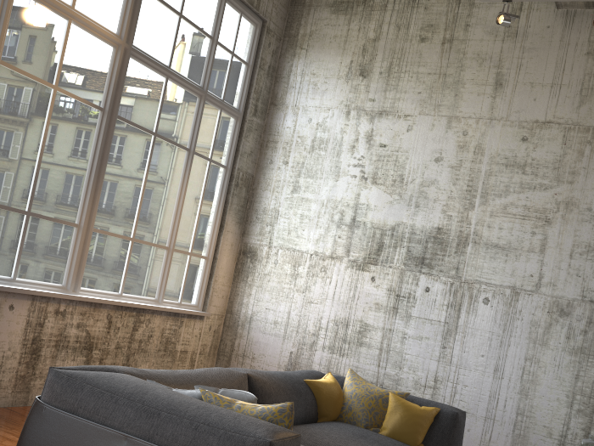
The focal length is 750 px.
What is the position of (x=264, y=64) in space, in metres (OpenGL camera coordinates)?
(-0.38, 1.82, -8.76)

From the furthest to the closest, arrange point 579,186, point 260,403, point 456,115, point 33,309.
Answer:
point 456,115, point 579,186, point 33,309, point 260,403

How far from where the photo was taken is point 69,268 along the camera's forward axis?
6445 millimetres

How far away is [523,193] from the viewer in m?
7.52

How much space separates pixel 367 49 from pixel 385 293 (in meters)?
2.73

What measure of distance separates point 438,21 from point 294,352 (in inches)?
153

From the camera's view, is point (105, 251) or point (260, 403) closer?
point (260, 403)

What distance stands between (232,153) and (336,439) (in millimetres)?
4679

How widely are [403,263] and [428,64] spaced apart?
2146 millimetres

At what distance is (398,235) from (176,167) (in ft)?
7.96

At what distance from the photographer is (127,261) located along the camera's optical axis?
23.4 ft

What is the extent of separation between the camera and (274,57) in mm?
8938

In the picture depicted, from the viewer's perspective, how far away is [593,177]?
23.9 ft

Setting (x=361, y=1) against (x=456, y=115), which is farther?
(x=361, y=1)

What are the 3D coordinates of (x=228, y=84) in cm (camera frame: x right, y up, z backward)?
(-75, 151, -829)

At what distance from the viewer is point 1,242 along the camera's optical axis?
227 inches

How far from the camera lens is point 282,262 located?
8.53 m

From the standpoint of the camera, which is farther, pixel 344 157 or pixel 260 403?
pixel 344 157

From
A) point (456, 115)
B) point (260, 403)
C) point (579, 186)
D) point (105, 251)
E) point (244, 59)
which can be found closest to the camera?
point (260, 403)

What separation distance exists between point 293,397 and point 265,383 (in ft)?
0.95

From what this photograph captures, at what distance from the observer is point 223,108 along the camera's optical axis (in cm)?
824

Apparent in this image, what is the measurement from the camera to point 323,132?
8592mm

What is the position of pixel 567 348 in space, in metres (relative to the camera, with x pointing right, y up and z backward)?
(2.52, -1.18, -7.09)
